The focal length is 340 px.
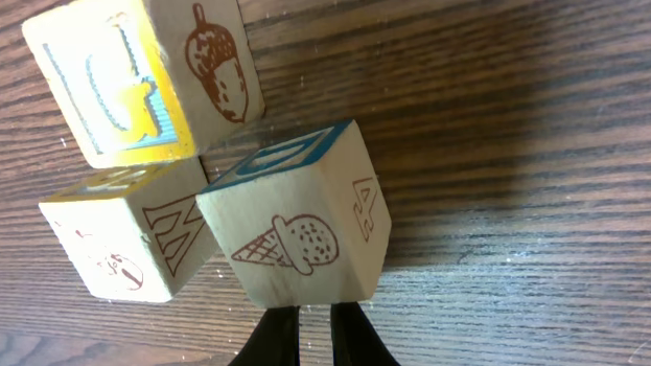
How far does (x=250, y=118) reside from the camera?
0.081 m

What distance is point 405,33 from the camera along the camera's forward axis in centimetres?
7.2

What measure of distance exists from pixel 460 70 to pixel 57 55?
79 mm

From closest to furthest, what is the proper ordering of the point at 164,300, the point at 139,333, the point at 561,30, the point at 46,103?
the point at 561,30, the point at 164,300, the point at 46,103, the point at 139,333

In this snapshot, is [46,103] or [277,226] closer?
[277,226]

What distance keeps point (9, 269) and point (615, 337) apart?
0.246 metres

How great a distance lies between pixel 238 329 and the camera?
134 millimetres

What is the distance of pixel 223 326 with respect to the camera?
13.6 cm

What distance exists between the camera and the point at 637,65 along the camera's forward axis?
63 mm

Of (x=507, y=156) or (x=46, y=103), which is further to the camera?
(x=46, y=103)

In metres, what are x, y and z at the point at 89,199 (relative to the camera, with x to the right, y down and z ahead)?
(-0.057, 0.004, 0.080)

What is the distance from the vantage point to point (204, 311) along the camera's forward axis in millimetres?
135

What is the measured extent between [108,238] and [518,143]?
0.326 feet

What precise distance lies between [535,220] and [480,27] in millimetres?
47

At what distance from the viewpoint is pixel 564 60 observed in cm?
6.6

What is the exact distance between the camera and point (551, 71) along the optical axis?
2.65 inches

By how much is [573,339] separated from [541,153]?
2.21 inches

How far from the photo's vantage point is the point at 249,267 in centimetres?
7.3

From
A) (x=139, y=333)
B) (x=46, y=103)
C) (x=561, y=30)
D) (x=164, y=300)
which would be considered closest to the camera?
(x=561, y=30)

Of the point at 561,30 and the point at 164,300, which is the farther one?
the point at 164,300

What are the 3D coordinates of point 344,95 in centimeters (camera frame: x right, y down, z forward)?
(0.5, -2.1, 8.1)

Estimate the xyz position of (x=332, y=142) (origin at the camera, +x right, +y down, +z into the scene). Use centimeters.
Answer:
(0.1, -0.8, 6.8)
